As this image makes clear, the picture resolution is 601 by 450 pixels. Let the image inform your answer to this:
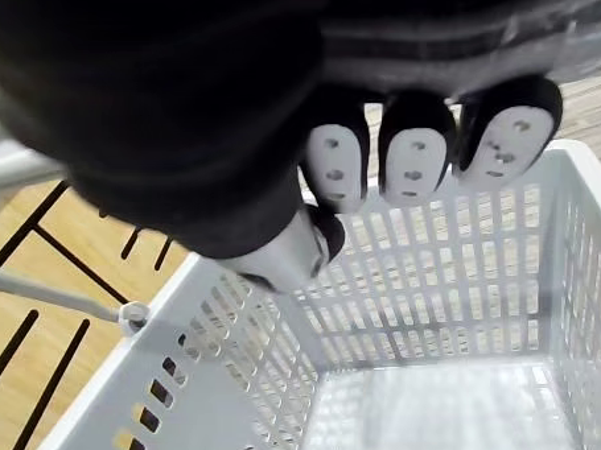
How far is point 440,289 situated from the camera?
0.329m

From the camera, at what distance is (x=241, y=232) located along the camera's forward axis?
0.077 meters

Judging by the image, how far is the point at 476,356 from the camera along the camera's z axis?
1.169 feet

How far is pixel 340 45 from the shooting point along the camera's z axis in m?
0.068

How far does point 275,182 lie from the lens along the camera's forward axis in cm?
7.1

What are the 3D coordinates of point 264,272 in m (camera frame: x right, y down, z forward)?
(-0.009, 0.012, 0.099)

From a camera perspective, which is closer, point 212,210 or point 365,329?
point 212,210

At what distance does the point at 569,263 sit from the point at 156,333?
26.2 centimetres

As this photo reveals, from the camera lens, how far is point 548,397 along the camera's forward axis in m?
0.311

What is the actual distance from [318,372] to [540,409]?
20.1 cm

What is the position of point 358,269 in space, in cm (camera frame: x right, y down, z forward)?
(5.0, 3.8, 33.5)

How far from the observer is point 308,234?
0.323 ft

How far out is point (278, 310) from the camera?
0.361 m

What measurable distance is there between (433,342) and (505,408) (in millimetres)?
76

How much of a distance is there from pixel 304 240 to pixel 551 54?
6.2 cm

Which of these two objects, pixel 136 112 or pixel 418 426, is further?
pixel 418 426

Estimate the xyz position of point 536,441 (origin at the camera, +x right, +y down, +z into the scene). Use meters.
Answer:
(0.182, 0.167, 0.296)

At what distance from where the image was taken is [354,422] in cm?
36.3

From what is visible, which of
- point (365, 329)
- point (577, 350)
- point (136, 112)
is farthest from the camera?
point (365, 329)

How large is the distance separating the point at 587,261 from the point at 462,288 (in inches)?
4.87

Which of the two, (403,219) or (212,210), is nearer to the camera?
(212,210)

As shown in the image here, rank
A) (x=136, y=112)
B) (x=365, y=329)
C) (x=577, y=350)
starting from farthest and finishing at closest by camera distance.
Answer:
(x=365, y=329) > (x=577, y=350) > (x=136, y=112)

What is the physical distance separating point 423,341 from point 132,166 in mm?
357
